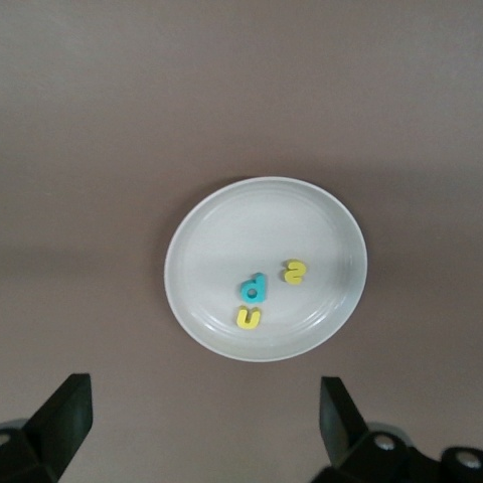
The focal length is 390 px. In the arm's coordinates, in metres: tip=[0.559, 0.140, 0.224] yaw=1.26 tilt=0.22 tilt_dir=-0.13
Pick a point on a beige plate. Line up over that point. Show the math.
Beige plate: at (201, 215)
Spot straight below the gripper: (211, 229)
Offset right in the image ≈ -0.008 m
Offset up in the image ≈ 0.015 m
Image right, in the arm's axes = (cos(yaw), sin(yaw)) = (cos(1.26), sin(1.26)) = (0.306, 0.952)
Image up, in the arm's axes = (-sin(yaw), cos(yaw)) = (-0.952, 0.306)
Move = offset right × image right + offset up × image up = -0.008 × (0.306, 0.952) + 0.015 × (-0.952, 0.306) = (-0.017, -0.003) m
Target = tip + move = (0.559, 0.140) + (-0.017, -0.003) = (0.542, 0.137) m
Distance to move = √((-0.017)² + (-0.003)²) = 0.017 m
Already lined up (within 0.02 m)? 0.017 < 0.02, so yes
